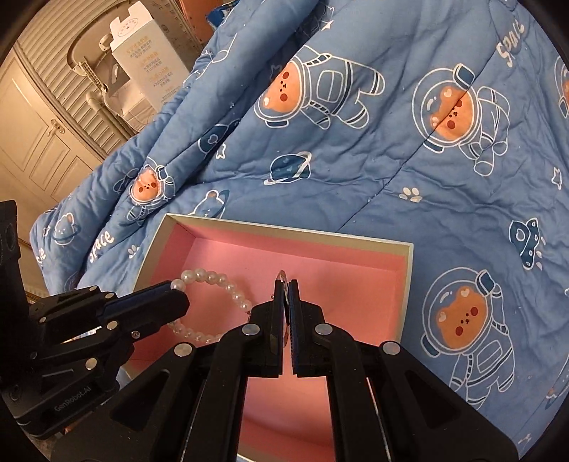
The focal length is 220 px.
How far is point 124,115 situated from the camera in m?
0.737

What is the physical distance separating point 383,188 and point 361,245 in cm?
8.4

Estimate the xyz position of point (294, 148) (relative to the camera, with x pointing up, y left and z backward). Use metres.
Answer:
(0.077, -0.011, -0.199)

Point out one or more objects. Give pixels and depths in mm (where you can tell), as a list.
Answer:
- blue quilt [391, 160]: 170 mm
- white carton [149, 60]
- pearl bracelet [227, 284]
- thin rose-gold bangle [281, 274]

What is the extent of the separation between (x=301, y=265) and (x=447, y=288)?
4.61 inches

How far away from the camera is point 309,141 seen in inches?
7.46

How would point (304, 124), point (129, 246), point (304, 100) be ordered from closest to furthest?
point (304, 100)
point (304, 124)
point (129, 246)

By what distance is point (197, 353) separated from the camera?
0.066 m

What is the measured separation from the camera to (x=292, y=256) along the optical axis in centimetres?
17.6

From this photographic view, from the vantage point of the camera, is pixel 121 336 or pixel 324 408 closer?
pixel 121 336

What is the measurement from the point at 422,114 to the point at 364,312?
16.0cm

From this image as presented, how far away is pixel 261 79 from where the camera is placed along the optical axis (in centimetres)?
19.2

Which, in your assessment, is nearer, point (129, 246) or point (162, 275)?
point (162, 275)

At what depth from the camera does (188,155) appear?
21.5 centimetres

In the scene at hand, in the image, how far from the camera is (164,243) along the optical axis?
0.595 ft

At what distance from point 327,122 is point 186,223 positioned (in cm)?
15.4

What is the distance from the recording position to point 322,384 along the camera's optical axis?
0.405 ft

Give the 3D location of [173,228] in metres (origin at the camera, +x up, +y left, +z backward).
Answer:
(0.001, 0.105, -0.190)
